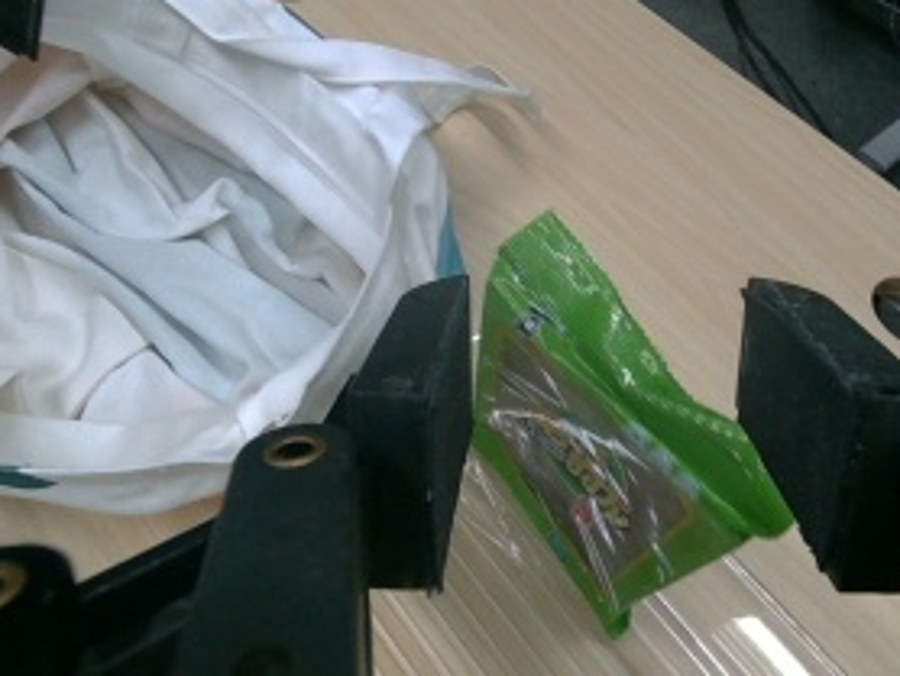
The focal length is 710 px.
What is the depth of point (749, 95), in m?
0.51
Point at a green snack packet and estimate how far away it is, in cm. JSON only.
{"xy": [629, 470], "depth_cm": 21.4}
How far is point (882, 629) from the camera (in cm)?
31.6
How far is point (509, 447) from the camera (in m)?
0.28
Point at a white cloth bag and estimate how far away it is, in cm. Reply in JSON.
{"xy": [153, 221], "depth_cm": 35.3}
